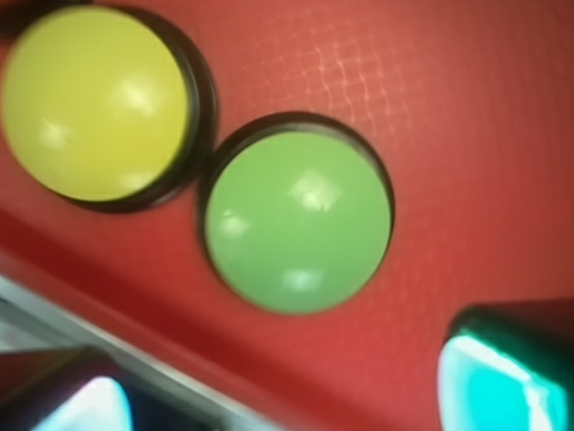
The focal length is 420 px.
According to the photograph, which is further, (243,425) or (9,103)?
(243,425)

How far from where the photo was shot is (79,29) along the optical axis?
15.0 cm

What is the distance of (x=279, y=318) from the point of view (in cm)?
20.4

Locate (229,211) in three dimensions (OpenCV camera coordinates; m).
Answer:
(-0.022, -0.002, 0.162)

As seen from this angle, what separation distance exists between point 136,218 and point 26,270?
5.4 cm

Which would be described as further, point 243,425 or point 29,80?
point 243,425

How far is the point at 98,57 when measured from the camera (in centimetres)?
15.1

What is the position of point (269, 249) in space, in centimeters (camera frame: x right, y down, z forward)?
(-0.7, 1.3, 16.4)

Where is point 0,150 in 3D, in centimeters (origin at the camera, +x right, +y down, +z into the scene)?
(-13.2, -3.0, 18.6)

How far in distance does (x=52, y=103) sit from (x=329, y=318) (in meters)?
0.151

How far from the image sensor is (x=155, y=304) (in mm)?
200

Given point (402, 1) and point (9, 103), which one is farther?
point (402, 1)

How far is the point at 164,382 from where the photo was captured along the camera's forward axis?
0.190 metres

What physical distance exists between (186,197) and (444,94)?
13.0 centimetres

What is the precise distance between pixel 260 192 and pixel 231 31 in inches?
3.08

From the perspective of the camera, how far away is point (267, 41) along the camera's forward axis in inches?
7.35

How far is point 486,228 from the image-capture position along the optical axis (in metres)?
0.204

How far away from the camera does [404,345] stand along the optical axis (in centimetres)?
21.0

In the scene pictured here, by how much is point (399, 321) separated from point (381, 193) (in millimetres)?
77

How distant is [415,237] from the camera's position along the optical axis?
0.202 meters

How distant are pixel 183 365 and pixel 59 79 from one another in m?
0.131
